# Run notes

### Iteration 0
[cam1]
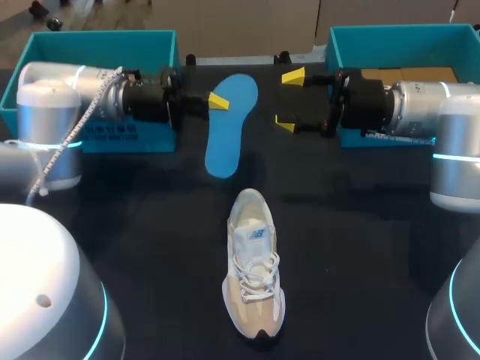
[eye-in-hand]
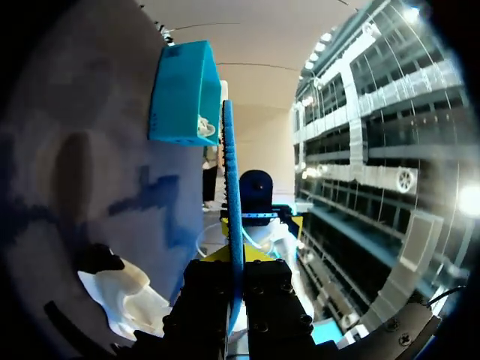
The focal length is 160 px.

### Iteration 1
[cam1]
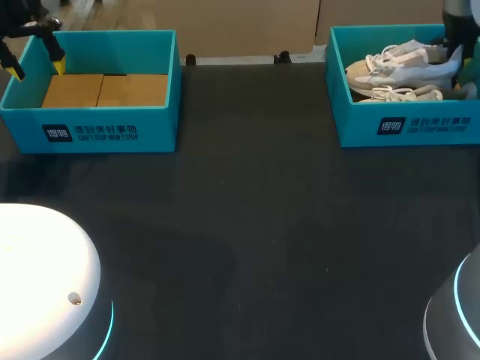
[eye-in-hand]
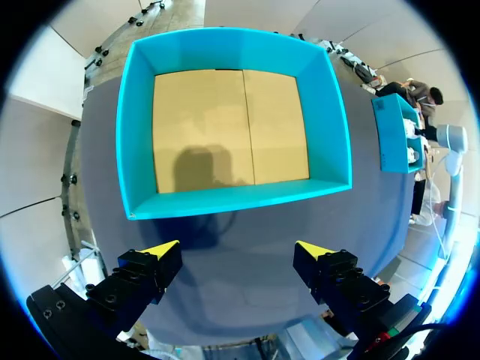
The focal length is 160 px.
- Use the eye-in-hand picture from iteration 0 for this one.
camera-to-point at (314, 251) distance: 6.183m
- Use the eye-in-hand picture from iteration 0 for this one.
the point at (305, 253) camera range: 6.624m
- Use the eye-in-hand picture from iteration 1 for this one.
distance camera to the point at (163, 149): 0.301m
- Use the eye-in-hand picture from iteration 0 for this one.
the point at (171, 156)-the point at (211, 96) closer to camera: The point at (171, 156)
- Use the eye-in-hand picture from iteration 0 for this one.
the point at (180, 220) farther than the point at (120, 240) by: 0.390m
